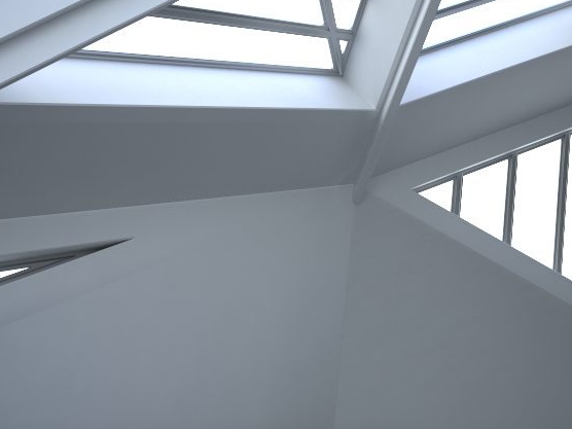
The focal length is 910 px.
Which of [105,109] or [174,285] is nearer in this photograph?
[105,109]

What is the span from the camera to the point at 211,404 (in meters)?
15.2

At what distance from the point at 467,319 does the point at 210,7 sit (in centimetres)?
890

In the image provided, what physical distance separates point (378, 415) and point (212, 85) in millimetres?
7860

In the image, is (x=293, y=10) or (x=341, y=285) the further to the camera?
(x=341, y=285)

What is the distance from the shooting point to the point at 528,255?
64.4 ft

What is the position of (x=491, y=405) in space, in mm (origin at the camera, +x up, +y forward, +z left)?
(-4040, 18856, -4337)

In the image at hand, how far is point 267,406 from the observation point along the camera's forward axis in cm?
1641

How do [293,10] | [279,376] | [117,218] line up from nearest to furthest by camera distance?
[117,218] → [293,10] → [279,376]

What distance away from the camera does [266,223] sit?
16.6 metres

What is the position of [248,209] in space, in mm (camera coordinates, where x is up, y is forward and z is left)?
(84, 16283, 659)

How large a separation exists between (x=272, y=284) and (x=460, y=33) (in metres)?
6.49

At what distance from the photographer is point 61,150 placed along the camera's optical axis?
40.2 ft

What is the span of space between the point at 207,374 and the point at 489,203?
835 cm

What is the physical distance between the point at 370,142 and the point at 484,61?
9.43 ft

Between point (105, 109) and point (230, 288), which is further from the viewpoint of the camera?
point (230, 288)

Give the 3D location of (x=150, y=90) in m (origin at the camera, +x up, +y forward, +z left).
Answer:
(1.74, 13.16, 1.89)

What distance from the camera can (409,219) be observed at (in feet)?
63.0

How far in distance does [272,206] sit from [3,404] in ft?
21.3

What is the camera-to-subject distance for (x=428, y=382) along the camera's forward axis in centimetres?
1867

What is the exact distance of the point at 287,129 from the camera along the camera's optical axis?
15.6 metres

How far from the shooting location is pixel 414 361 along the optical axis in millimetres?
18676

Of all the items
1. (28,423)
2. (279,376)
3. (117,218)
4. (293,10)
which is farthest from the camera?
(279,376)
